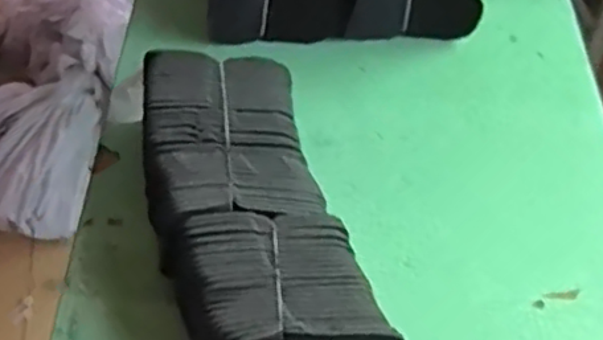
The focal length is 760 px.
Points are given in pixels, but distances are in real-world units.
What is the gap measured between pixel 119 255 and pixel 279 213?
0.18 m

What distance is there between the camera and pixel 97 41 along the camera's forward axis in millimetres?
1558

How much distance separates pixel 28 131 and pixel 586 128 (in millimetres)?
1155

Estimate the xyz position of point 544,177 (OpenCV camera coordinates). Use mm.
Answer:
(231, 7, 754)

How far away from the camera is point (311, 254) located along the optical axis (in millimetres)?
615

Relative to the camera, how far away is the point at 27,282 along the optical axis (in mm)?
1480

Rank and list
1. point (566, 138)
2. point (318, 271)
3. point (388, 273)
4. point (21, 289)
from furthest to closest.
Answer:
point (21, 289), point (566, 138), point (388, 273), point (318, 271)

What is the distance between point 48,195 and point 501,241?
1004mm

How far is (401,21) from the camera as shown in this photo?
0.85m

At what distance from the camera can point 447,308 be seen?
0.68 meters

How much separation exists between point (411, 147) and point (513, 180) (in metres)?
0.10

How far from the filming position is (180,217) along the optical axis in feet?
1.99

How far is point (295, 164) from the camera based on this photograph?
0.67 metres

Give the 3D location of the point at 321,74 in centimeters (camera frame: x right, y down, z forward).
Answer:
(2.1, -10.5, 83.7)

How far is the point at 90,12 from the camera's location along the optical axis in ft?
5.22

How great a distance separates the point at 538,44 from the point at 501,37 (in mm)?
40

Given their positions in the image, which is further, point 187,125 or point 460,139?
point 460,139

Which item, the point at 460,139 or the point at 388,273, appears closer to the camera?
the point at 388,273

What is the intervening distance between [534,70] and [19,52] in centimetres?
139.9

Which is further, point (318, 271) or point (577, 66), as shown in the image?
point (577, 66)

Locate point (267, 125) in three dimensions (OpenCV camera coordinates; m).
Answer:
(-0.032, -0.042, 0.694)

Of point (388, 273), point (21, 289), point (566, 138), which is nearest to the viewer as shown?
point (388, 273)

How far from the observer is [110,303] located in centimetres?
68.6
